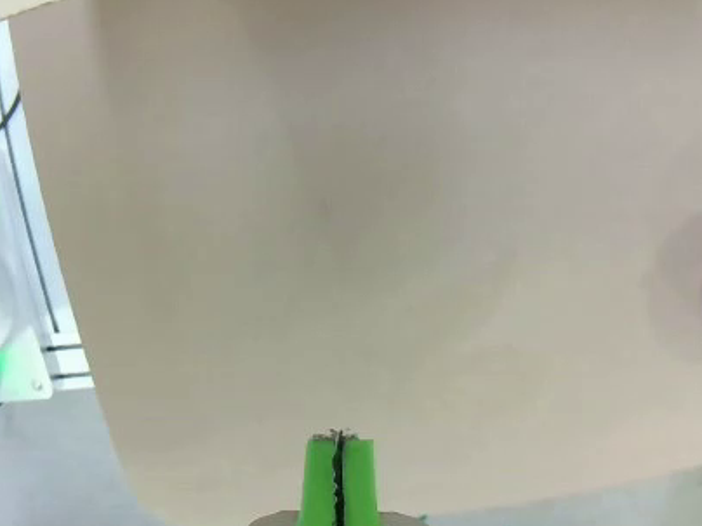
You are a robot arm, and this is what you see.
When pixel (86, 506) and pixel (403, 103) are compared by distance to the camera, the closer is pixel (403, 103).
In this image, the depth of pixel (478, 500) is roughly 0.439 metres.
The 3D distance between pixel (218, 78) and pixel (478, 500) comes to 0.341 metres.
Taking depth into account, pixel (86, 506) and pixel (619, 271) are 1.587 metres apart.
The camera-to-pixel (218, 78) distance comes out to 0.345 metres.
